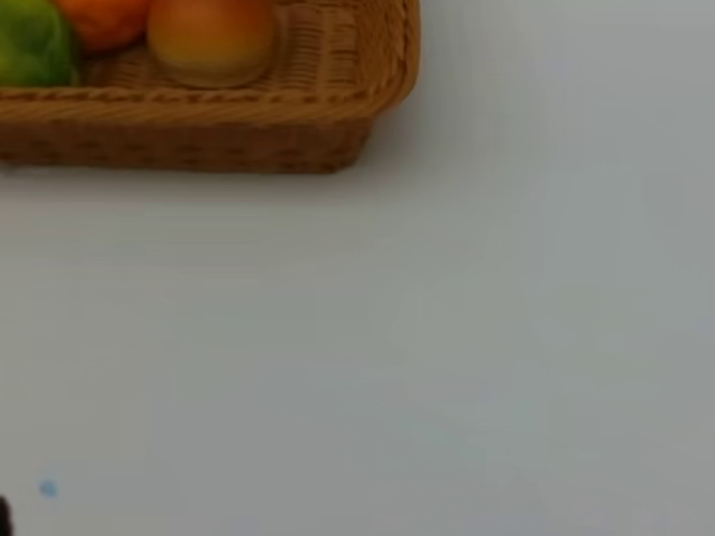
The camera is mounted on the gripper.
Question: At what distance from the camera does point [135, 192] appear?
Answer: 548 mm

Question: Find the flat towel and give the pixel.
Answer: I can't see the flat towel here.

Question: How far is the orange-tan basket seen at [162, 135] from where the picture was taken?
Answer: 515 mm

